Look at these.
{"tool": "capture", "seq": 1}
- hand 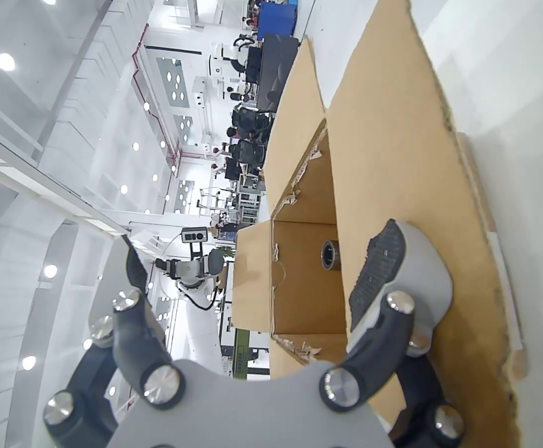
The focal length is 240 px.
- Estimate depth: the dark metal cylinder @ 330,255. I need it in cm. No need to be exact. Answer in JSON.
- {"estimate_cm": 44}
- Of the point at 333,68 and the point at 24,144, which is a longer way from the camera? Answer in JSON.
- {"estimate": "point at 24,144"}
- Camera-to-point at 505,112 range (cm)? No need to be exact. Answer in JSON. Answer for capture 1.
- {"estimate_cm": 21}
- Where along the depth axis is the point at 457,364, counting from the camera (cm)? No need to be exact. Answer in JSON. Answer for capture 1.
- {"estimate_cm": 8}
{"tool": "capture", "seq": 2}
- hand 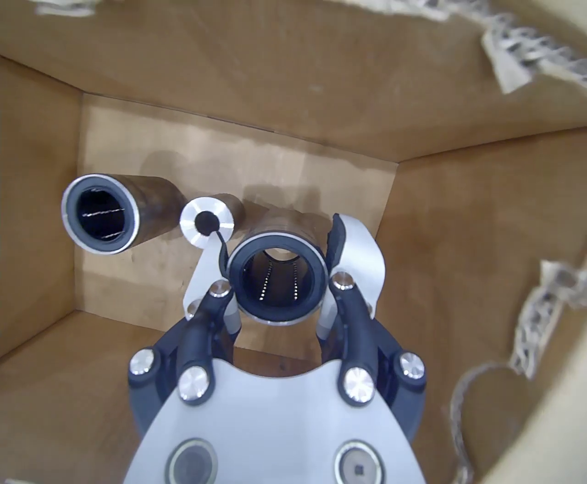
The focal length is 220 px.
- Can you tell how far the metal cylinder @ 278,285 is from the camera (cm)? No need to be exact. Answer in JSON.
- {"estimate_cm": 13}
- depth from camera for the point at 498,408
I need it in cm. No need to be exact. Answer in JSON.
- {"estimate_cm": 7}
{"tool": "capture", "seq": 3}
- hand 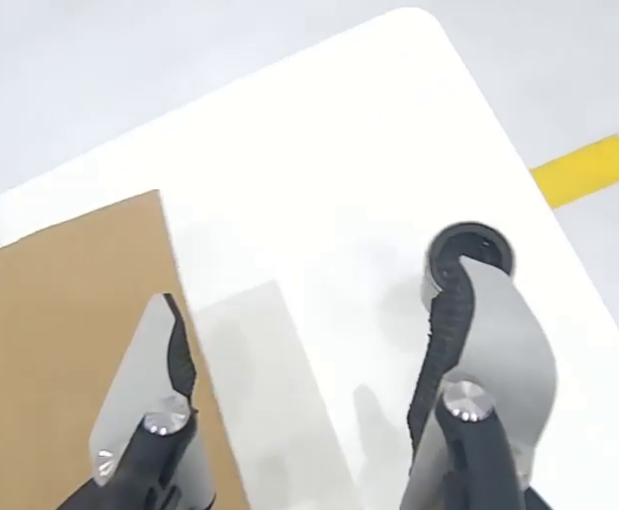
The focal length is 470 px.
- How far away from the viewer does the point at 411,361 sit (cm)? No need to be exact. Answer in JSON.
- {"estimate_cm": 33}
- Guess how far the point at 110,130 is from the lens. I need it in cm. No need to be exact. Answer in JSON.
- {"estimate_cm": 130}
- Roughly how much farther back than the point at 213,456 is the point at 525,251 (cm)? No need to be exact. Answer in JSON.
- {"estimate_cm": 16}
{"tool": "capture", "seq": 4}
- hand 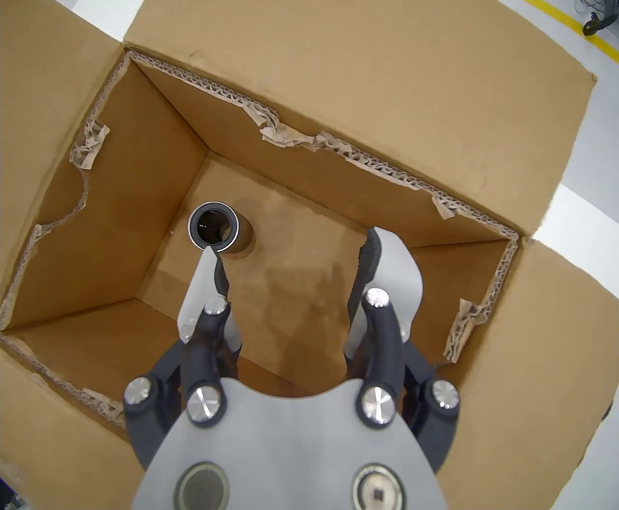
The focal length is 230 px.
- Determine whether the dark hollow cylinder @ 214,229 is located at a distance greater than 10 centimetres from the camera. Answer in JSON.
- {"estimate": true}
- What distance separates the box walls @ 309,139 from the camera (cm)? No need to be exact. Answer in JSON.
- {"estimate_cm": 15}
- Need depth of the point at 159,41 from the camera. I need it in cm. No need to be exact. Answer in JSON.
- {"estimate_cm": 14}
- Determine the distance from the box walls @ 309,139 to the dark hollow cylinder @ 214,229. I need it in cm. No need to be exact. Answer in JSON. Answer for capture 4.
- {"estimate_cm": 16}
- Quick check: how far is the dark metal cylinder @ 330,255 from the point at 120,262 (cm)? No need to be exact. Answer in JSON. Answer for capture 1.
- {"estimate_cm": 38}
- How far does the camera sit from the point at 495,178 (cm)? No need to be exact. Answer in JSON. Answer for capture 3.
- {"estimate_cm": 36}
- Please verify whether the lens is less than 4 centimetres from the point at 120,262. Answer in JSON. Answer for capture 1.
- {"estimate": false}
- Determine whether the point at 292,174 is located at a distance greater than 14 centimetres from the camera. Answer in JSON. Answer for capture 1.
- {"estimate": true}
